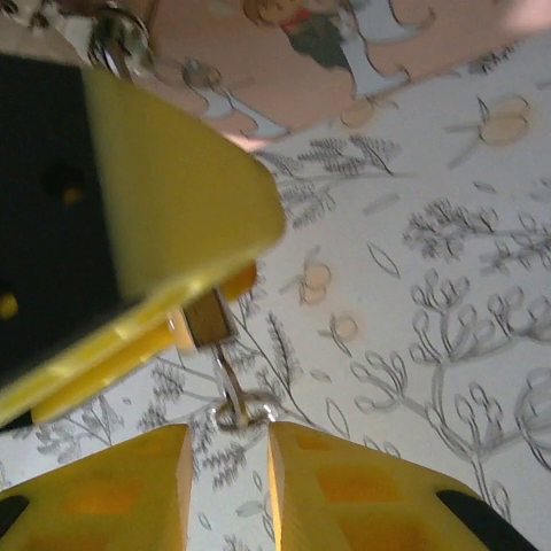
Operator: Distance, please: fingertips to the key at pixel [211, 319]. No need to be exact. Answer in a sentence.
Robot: The fingertips are 31 mm from the key at pixel [211, 319].
